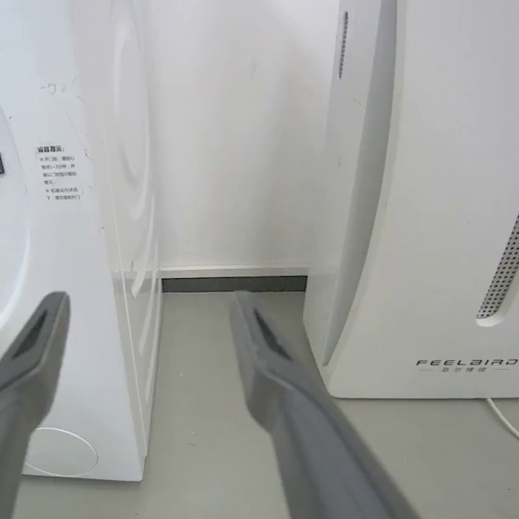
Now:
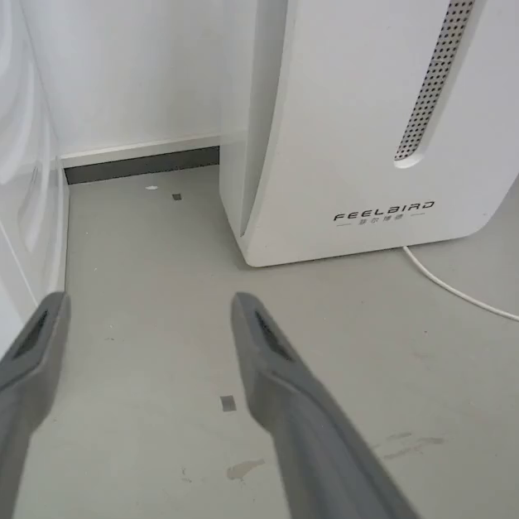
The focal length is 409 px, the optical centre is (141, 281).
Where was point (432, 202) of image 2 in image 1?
[516, 360]
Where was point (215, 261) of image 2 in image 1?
hidden
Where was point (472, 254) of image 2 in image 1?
out of view
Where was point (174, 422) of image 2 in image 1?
out of view
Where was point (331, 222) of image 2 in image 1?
[414, 366]
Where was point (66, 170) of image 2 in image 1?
[163, 280]
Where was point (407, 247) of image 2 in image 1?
[491, 399]
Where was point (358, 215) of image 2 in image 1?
[440, 363]
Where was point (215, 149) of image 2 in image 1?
[303, 278]
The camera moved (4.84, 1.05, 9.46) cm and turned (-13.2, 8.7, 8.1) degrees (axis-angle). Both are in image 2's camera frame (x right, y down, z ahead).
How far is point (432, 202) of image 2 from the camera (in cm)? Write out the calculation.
Match in image 1: (516, 360)
Lens distortion: too large to triangulate
Depth ≈ 56.8 cm
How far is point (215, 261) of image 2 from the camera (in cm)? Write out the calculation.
Match in image 1: hidden, so can't triangulate
Depth ≈ 69.6 cm
